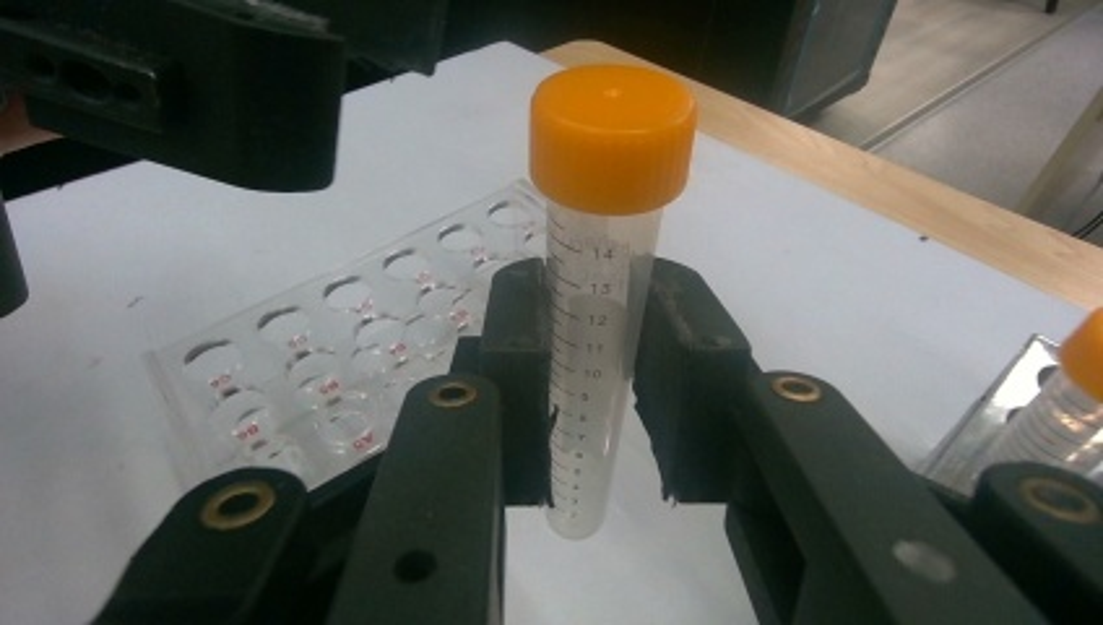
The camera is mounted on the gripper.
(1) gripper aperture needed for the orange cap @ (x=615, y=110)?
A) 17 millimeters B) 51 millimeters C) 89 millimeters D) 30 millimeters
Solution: A
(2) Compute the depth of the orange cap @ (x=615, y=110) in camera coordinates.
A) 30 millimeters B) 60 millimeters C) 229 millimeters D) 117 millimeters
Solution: B
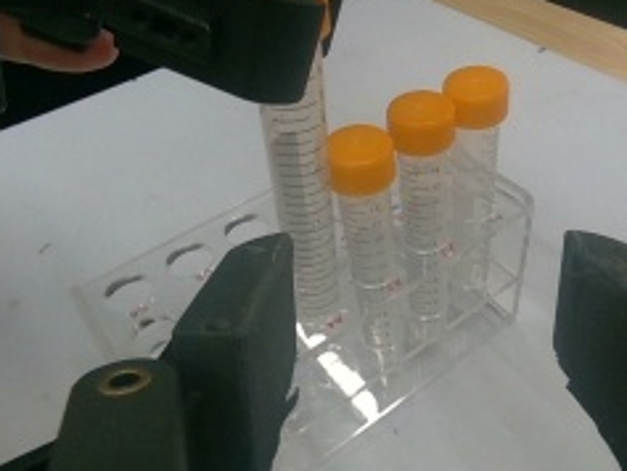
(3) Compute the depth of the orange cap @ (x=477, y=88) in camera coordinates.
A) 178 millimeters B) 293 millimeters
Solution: A
